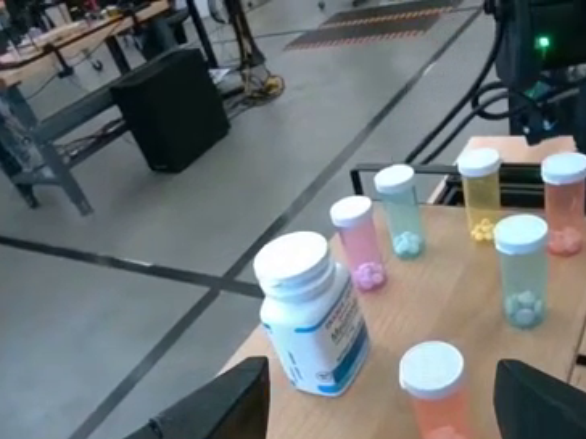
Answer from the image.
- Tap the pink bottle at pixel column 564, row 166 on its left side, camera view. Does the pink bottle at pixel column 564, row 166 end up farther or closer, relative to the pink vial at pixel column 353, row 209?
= farther
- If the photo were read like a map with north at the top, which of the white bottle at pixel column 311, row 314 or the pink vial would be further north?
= the pink vial
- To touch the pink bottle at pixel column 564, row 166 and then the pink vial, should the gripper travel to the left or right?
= left
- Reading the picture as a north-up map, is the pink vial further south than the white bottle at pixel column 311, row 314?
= no
